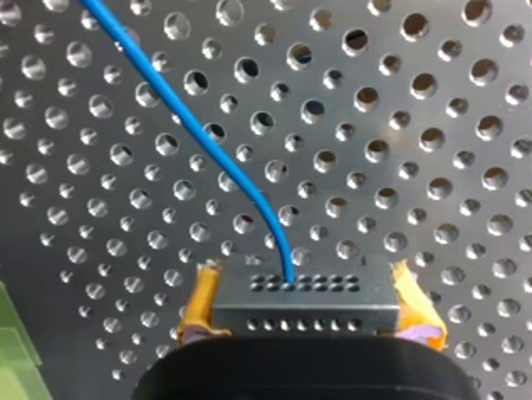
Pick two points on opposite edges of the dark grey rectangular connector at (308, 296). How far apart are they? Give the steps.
Real span ≈ 4.0 cm
Opposite edges: (215, 296), (395, 296)
Span in the image = 395 - 215 = 180 px
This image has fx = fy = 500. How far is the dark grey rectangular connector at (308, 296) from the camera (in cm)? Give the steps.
Distance from the camera = focal length * real span / span in the image = 500 * 4.0 / 180 = 11.1 cm
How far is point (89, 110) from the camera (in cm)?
19.8
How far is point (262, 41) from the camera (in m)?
0.180
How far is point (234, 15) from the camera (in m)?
0.177
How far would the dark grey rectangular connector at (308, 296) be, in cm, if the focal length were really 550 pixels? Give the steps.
Distance from the camera = focal length * real span / span in the image = 550 * 4.0 / 180 = 12.2 cm
